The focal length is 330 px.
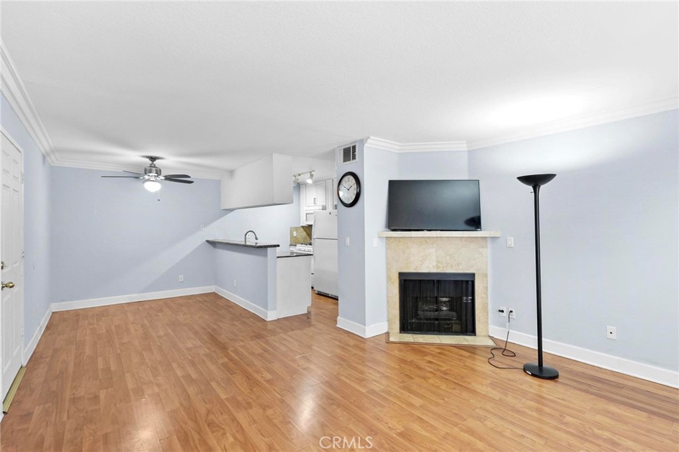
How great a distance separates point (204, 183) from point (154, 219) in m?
1.14

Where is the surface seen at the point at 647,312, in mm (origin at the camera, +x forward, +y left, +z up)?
(2877, -2696, -757)

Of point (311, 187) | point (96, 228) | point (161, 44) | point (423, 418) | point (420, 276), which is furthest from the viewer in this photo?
point (311, 187)

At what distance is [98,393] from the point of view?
8.71ft

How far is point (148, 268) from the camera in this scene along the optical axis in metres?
6.00

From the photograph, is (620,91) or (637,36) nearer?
(637,36)

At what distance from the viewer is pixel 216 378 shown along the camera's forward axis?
2920 mm

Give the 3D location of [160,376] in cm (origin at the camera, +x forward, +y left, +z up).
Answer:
(295, 160, -135)

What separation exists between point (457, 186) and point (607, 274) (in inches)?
67.9

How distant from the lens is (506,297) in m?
3.86

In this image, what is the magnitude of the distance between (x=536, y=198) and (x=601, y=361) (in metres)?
1.68

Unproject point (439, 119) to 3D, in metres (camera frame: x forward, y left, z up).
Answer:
(3.30, -1.00, 1.07)

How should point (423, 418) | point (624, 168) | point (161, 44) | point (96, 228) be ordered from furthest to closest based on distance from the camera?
point (96, 228) > point (624, 168) > point (423, 418) > point (161, 44)

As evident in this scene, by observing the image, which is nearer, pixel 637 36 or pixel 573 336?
pixel 637 36

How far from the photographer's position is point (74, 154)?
481 centimetres

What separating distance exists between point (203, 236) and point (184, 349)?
3368 millimetres

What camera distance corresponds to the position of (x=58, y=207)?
5227mm

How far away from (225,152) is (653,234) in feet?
16.1

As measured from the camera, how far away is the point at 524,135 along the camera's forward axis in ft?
12.0

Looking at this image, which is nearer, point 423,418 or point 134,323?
point 423,418

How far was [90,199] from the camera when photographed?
549cm

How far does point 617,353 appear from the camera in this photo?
3037 millimetres

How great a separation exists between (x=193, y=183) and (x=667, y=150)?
6707mm
